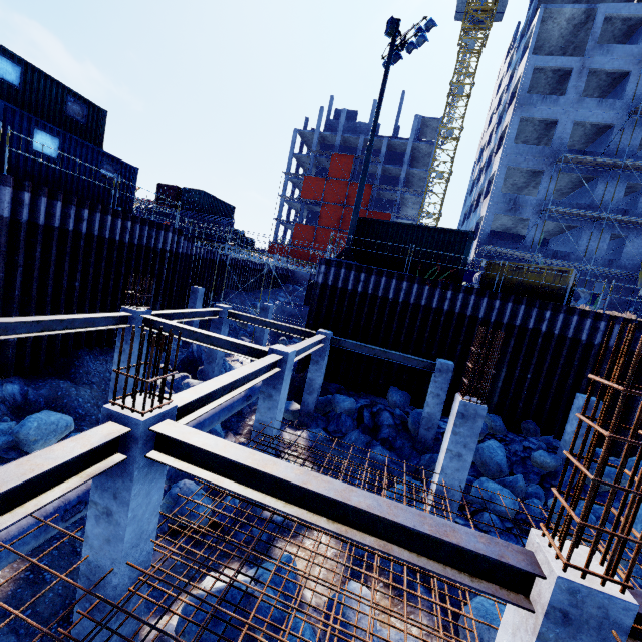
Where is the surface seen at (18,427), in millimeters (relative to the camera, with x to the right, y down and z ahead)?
(-7802, 2756, 8281)

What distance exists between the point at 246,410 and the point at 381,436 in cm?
620

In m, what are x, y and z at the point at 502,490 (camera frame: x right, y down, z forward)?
(5.74, 5.36, 10.17)

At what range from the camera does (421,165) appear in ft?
194

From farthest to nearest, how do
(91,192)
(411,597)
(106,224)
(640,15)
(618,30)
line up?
(618,30), (640,15), (91,192), (106,224), (411,597)

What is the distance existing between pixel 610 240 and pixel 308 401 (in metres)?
33.8

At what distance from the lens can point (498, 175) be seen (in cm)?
2764

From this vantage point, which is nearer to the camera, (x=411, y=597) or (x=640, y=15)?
(x=411, y=597)

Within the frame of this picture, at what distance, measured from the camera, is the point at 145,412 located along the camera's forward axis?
12.7 ft

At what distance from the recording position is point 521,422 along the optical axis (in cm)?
1420

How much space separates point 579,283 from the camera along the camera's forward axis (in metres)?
26.7

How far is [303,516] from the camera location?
3535mm

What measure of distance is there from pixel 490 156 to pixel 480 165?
4.31m

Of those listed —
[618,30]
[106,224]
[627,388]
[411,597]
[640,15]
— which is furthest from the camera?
[618,30]

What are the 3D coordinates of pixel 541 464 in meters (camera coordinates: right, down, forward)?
(8.00, 5.23, 11.66)

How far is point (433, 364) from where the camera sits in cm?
1276

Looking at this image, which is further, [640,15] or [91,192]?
[640,15]

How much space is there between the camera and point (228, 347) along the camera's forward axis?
938cm

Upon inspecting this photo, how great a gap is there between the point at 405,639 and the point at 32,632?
5.84 m

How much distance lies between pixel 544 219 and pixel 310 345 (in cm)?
2622

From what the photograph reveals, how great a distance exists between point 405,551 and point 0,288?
44.4 ft

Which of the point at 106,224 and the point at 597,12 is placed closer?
the point at 106,224

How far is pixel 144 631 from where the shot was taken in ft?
18.6
